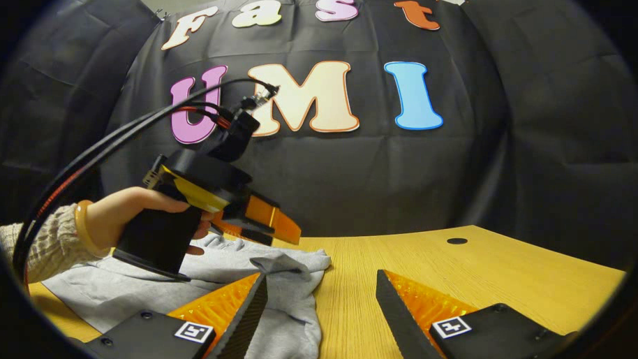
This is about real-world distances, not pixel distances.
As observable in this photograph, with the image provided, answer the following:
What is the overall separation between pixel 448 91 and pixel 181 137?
107.2 cm

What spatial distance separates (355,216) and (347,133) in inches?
12.19

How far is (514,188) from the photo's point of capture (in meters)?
0.68

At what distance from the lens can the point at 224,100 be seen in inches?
29.09

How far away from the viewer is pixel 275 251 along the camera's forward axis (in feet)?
1.59

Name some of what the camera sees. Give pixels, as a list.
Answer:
- knitted sleeve (45, 248)

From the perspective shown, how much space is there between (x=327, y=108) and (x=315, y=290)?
621 millimetres

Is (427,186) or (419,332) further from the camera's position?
(427,186)

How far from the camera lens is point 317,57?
73.0 centimetres

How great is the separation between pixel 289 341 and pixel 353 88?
794mm

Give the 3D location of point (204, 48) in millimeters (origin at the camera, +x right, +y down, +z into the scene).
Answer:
(-523, -665, 751)

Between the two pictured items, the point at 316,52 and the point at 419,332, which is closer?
the point at 419,332

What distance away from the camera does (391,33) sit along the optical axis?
71.7cm

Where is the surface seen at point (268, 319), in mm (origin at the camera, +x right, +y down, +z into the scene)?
(-61, 192, 217)

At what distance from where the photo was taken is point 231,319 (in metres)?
0.08

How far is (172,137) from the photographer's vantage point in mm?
778

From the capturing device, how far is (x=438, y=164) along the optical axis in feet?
2.31
